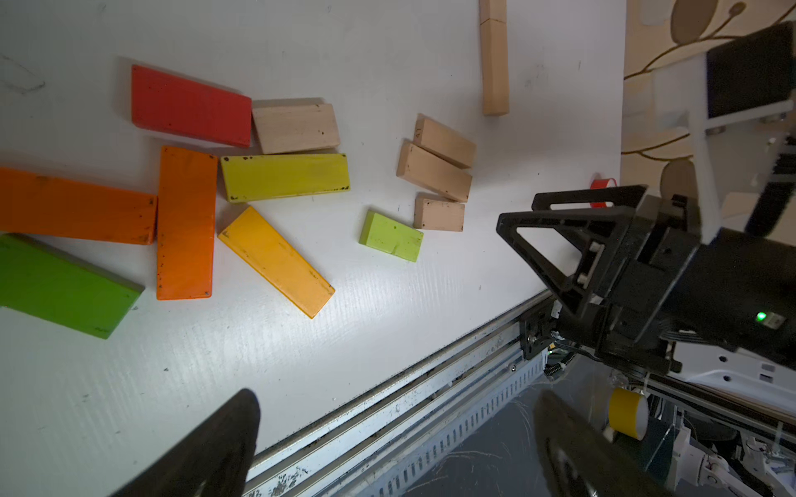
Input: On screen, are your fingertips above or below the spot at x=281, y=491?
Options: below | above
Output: above
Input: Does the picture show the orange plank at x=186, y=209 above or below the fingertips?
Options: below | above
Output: above
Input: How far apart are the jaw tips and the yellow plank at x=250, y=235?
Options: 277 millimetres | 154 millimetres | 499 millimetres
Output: 154 millimetres
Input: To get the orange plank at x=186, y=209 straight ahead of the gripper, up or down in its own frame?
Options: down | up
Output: up
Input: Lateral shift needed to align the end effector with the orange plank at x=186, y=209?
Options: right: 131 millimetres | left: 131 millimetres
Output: left: 131 millimetres
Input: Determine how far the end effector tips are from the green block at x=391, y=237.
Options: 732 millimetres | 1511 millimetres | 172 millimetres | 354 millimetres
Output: 172 millimetres
